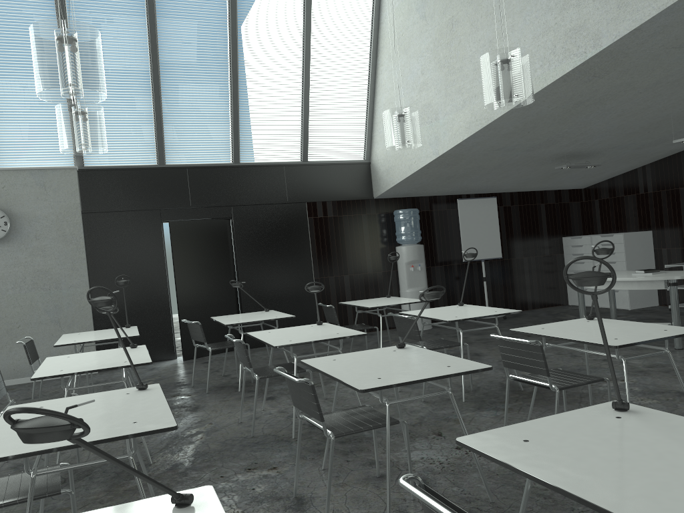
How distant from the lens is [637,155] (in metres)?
8.48

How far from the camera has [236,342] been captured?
173 inches

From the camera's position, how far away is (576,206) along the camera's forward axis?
33.7 ft

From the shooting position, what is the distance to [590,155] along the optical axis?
8.10 m

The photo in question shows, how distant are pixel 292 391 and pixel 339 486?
642 millimetres

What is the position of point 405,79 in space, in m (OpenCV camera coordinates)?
(0.83, -2.30, 7.70)

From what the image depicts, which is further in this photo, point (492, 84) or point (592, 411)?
point (492, 84)

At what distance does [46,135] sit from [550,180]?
7.17 m

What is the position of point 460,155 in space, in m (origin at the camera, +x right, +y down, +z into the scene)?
(1.44, -1.22, 7.21)

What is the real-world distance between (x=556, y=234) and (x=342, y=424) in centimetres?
812

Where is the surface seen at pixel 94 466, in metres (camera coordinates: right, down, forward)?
(-1.61, 1.37, 3.86)

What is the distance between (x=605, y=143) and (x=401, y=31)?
9.83ft

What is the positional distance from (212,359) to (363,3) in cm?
523

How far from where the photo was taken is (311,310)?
8.49m

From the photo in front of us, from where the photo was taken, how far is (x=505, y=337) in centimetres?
340

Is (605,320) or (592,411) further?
(605,320)

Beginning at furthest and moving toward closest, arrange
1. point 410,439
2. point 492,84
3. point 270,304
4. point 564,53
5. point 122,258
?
point 270,304, point 122,258, point 564,53, point 492,84, point 410,439

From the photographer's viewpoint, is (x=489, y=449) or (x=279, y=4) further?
(x=279, y=4)

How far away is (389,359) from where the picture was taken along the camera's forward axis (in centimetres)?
324

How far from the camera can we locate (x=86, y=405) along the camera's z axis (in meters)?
2.74

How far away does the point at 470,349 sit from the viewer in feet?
22.5

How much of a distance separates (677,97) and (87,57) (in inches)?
225

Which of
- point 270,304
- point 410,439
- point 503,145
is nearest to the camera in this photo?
point 410,439
